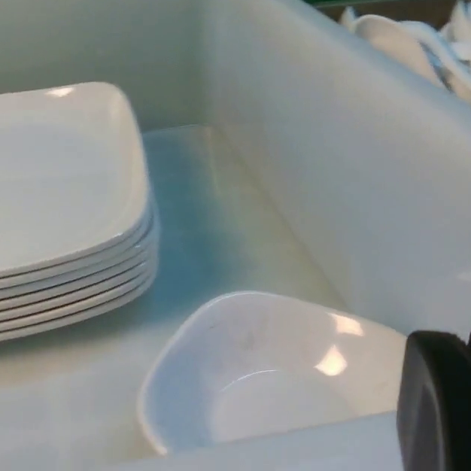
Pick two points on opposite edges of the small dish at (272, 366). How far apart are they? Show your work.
True size: about 13.0 cm
Edge pixels: (143, 384), (402, 335)
Apparent size = sqrt((402 - 143)^2 + (384 - 335)^2) = 264 px
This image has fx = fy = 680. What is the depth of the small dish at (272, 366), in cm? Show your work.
Depth = focal length * true size / apparent size = 680 * 13.0 / 264 = 33.5 cm
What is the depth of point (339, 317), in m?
0.355
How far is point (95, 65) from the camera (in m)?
0.583
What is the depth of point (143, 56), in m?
0.586
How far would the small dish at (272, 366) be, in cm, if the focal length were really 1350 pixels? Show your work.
Depth = focal length * true size / apparent size = 1350 * 13.0 / 264 = 66.5 cm
